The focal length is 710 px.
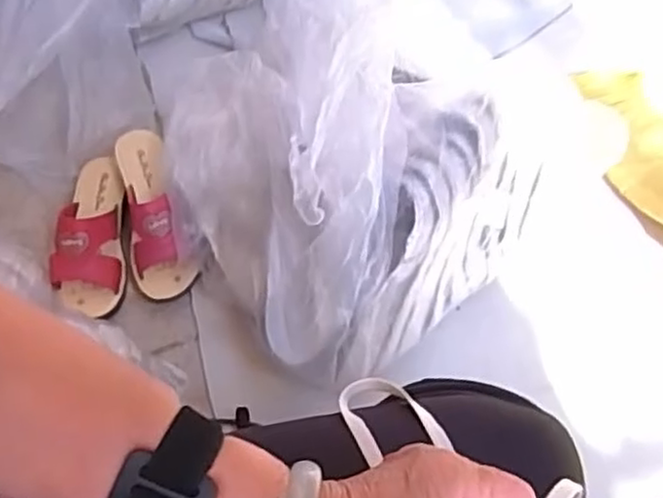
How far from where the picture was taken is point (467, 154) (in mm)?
775

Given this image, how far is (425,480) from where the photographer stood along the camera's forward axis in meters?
0.28

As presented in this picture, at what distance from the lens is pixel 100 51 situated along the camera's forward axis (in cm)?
98.6

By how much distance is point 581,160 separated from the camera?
2.936ft

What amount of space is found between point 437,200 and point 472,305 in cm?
19.6

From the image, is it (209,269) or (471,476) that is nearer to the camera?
(471,476)

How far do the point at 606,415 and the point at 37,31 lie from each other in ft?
2.79

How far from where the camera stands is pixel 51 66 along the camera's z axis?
0.93 meters

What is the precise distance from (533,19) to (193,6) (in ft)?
1.76

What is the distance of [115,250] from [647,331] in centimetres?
66.0

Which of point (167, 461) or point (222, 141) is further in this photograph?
point (222, 141)

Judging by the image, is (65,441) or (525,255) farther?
(525,255)

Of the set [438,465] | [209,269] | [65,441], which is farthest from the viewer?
[209,269]

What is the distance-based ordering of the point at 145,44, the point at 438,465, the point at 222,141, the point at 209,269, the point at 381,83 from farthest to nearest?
the point at 145,44 → the point at 209,269 → the point at 222,141 → the point at 381,83 → the point at 438,465

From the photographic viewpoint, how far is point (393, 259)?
738mm

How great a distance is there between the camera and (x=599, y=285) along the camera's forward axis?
876mm

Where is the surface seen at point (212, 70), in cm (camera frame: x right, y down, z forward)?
(-14.5, -21.8, 86.5)

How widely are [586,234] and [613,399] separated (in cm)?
20.4

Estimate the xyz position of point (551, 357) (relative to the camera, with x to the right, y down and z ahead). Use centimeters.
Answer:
(26.6, 13.1, 85.6)

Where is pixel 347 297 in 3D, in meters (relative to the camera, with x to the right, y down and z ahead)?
(0.016, 0.048, 0.701)

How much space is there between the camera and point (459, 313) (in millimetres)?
893

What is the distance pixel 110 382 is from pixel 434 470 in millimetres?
134

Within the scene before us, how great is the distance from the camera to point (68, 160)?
37.92 inches
